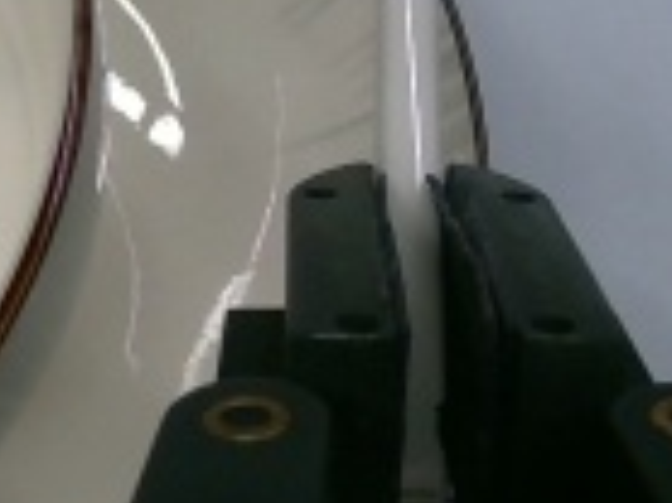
[request] Okay, the spot at pixel (365, 113) versus the spot at pixel (514, 41): which one's closer to the camera?
[reply] spot at pixel (365, 113)
[request] What depth does the camera see the spot at pixel (248, 26) at in meters? Round it. Just the number.
[reply] 0.16
[request] At what distance from the camera does the spot at pixel (128, 316) appear in meters? Round it. Just the number.
[reply] 0.16
[request] Give me the range from the camera to the spot at pixel (485, 50). Use meters. Round it. Just the number.
[reply] 0.18
